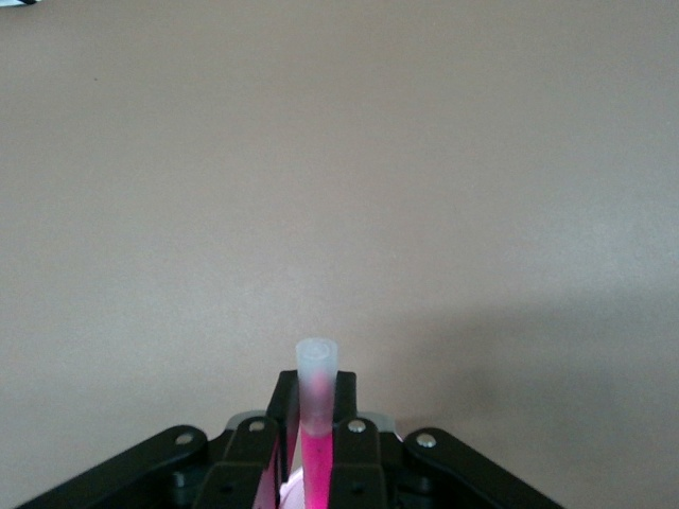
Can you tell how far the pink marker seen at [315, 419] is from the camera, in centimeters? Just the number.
15.6
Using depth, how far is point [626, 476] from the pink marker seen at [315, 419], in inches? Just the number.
10.4
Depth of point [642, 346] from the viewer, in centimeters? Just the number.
29.9
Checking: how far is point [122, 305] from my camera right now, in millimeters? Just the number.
334
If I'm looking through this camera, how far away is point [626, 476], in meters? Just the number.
0.287
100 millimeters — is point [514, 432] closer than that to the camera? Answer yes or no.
no
